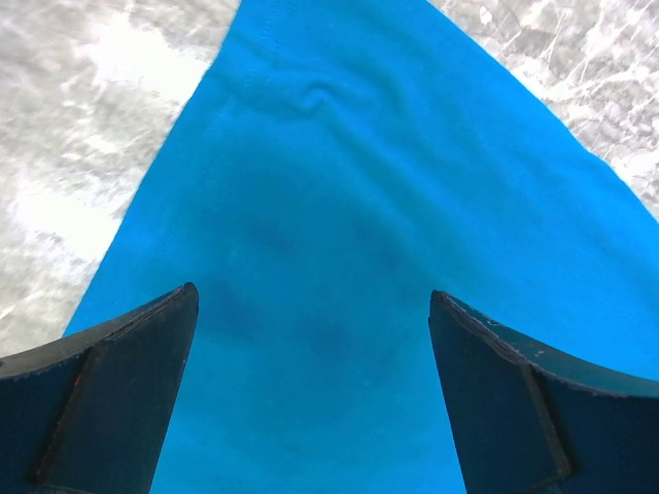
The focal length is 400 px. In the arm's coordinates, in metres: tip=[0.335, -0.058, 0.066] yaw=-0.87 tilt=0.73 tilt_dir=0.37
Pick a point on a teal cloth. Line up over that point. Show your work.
Teal cloth: at (355, 165)
Where the gripper would land: (286, 264)
Error right in the image ≈ 0.033 m
Error up in the image ≈ 0.049 m
Image right, in the arm's axes = (cos(yaw), sin(yaw)) = (cos(-0.87), sin(-0.87)) = (0.645, -0.764)
Image up, in the arm's axes = (-sin(yaw), cos(yaw)) = (0.764, 0.645)
Move = error right × image right + error up × image up = 0.033 × (0.645, -0.764) + 0.049 × (0.764, 0.645) = (0.059, 0.006) m
New position = tip + move = (0.335, -0.058) + (0.059, 0.006) = (0.394, -0.052) m
Distance to move = √(0.059² + 0.006²) = 0.059 m
Already lined up (within 0.02 m)? 0.059 ≥ 0.02, so no
